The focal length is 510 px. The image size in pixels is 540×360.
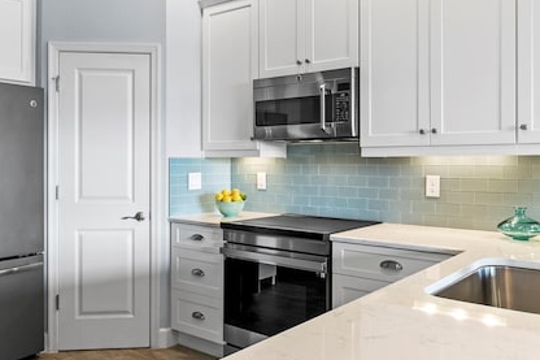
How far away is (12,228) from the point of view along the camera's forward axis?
3189mm

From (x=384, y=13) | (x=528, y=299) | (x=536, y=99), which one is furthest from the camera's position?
(x=384, y=13)

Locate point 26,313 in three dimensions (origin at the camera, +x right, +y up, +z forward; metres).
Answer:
(-1.52, -0.83, 3.28)

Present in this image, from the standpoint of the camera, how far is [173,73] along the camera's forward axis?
3556 mm

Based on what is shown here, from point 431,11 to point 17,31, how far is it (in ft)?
8.61

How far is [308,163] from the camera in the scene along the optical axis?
360 cm

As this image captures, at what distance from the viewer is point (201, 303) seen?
3.41 meters

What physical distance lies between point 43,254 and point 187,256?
93 centimetres

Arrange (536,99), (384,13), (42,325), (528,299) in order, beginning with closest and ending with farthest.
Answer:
1. (528,299)
2. (536,99)
3. (384,13)
4. (42,325)

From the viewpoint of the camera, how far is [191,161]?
372cm

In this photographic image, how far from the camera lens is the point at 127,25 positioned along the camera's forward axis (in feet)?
11.3

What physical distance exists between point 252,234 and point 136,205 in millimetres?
902

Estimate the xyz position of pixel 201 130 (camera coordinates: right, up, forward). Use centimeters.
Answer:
(-50, 37, 377)

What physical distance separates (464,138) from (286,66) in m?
1.20

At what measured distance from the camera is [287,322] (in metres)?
2.98

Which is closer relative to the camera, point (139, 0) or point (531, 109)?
point (531, 109)

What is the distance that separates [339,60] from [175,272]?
5.93ft

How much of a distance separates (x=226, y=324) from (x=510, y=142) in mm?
1978

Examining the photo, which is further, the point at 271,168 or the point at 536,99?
the point at 271,168

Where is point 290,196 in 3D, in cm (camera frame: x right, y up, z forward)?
(15, -12, 371)

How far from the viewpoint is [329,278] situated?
2792mm

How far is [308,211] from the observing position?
3614 millimetres
